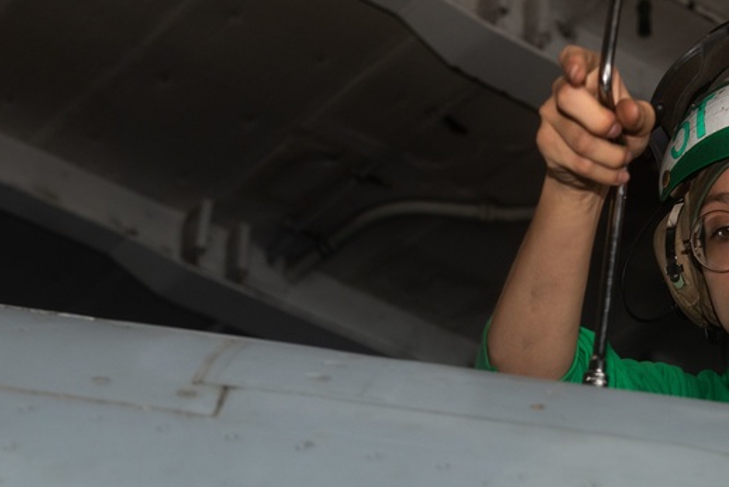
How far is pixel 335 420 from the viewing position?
5.17ft

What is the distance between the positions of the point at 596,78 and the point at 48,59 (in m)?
5.39

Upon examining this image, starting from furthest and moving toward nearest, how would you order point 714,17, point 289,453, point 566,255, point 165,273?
point 165,273 > point 714,17 > point 566,255 > point 289,453

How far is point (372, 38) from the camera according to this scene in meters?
6.93

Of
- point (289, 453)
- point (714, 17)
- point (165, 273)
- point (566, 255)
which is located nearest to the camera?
point (289, 453)

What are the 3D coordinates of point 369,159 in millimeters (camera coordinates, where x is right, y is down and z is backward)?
(23, -375, -7636)

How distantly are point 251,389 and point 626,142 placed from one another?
0.76m

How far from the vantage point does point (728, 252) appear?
2.56 meters

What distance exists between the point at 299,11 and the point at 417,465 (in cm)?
543

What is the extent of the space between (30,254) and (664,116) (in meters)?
5.76

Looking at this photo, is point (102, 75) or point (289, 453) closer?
point (289, 453)

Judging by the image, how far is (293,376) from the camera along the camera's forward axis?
1643 mm

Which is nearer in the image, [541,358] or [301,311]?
[541,358]

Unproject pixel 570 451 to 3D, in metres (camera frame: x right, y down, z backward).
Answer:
(0.19, 0.19, -1.54)

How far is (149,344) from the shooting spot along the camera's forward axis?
1.71 m

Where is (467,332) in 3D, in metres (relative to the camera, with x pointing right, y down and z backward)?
(0.55, 0.47, -8.96)

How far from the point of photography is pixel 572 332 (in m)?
2.50

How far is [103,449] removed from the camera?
1.51 m

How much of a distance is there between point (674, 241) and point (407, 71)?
437 centimetres

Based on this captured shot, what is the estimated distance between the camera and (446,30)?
644 centimetres

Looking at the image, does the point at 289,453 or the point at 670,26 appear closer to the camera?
the point at 289,453

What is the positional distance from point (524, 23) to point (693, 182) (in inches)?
151

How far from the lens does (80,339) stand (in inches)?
67.8
